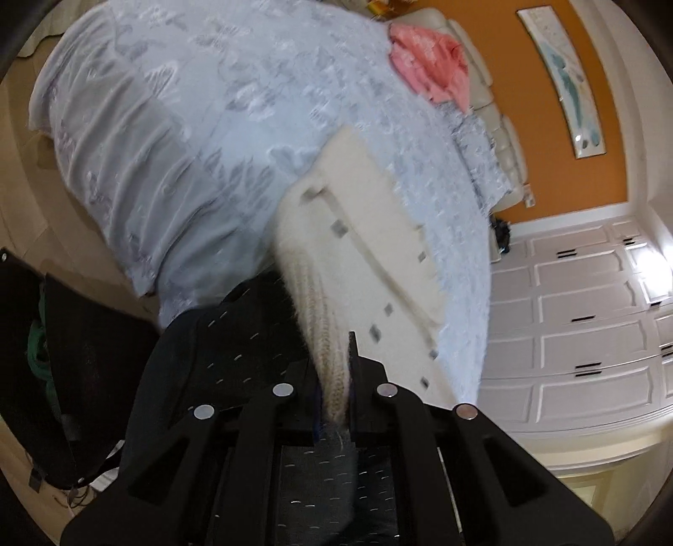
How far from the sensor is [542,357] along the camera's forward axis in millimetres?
1357

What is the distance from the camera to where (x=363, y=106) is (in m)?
0.56

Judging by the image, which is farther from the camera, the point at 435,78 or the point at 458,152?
the point at 458,152

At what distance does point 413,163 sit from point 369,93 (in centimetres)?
26.0

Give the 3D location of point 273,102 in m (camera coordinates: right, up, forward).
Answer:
(-0.100, 0.275, 0.344)

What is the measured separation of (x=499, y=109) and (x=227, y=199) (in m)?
2.35

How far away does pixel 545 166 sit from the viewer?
166.8 cm

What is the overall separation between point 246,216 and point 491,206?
1.91 metres

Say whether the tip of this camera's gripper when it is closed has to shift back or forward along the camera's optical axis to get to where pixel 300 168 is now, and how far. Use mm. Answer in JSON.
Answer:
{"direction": "forward", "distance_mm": 241}

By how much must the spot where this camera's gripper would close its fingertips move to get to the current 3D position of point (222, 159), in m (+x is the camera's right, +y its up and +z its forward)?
(-0.141, 0.177, 0.149)

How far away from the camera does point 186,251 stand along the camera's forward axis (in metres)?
0.32

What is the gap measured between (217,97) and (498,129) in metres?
2.14

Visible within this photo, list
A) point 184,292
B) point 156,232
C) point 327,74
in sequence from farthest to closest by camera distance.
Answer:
1. point 327,74
2. point 184,292
3. point 156,232

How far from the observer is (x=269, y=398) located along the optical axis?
2.83 inches

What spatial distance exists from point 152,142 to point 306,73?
349 mm

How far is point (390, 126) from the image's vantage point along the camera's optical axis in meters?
0.66

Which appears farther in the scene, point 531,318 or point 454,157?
point 531,318

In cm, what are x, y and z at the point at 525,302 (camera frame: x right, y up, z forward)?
(163.0, -25.0, 178.2)

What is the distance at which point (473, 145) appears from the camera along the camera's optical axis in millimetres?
1407

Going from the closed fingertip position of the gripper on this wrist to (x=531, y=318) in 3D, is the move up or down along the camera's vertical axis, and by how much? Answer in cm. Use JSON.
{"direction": "down", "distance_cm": 33.6}

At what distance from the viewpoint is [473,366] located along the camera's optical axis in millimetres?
948

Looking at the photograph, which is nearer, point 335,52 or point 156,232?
point 156,232

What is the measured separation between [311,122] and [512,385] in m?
1.94

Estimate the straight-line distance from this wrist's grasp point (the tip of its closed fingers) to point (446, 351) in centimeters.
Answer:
69.5

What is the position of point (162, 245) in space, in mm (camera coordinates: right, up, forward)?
(-258, 42, 321)

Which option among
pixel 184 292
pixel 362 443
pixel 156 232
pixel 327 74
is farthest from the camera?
pixel 327 74

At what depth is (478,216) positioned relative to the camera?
4.811ft
